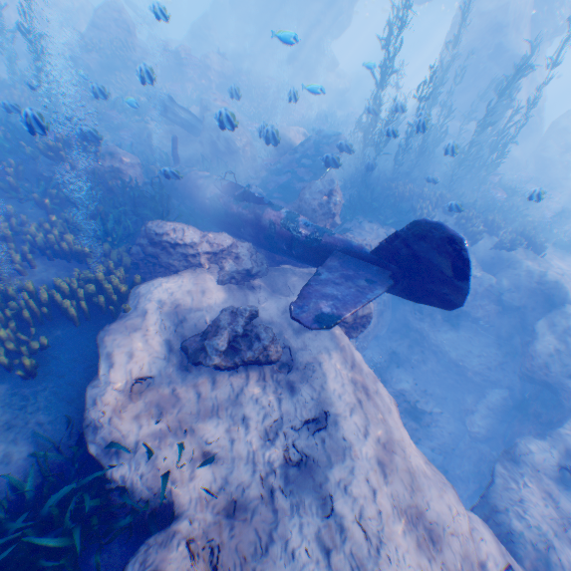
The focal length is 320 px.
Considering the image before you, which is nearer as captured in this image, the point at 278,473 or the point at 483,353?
the point at 278,473

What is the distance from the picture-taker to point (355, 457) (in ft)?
16.1

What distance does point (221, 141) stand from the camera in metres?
14.2

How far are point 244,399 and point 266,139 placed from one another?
773 centimetres

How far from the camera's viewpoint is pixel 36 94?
14.7m

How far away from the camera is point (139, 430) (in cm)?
505

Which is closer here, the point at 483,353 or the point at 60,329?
the point at 60,329

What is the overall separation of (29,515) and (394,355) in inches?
541

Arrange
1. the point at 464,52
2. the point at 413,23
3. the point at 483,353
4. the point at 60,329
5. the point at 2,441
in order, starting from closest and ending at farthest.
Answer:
1. the point at 2,441
2. the point at 60,329
3. the point at 483,353
4. the point at 464,52
5. the point at 413,23

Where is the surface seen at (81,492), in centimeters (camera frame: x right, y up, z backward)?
(-275, -280, -450)

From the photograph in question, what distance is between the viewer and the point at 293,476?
4.96 meters

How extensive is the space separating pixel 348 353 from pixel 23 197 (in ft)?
32.4

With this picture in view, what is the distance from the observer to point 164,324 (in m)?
6.44

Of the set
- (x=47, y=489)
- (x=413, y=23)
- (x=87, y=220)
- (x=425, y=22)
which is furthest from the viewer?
(x=413, y=23)

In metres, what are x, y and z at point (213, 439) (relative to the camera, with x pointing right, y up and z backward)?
(-1.15, -2.50, -5.30)

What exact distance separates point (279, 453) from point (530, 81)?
101ft

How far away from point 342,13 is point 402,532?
118ft

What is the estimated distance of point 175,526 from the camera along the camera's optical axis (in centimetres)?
419

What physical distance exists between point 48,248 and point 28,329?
2693 millimetres

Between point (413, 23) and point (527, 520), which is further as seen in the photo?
point (413, 23)

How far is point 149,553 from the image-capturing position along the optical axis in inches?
149

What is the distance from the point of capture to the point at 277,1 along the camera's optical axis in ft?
94.3

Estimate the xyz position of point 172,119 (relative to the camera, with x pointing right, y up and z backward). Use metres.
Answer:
(-5.29, 7.88, -15.02)
